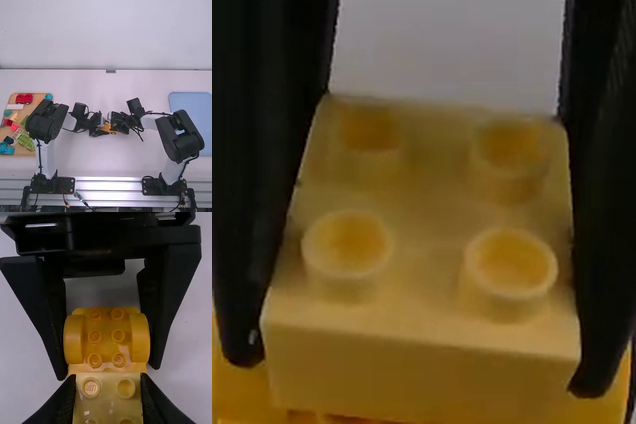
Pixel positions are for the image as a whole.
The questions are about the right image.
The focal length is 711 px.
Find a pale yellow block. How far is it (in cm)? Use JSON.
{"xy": [419, 259], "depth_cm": 7.5}
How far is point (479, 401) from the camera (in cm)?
7.7
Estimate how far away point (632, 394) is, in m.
0.104
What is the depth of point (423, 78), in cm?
17.4
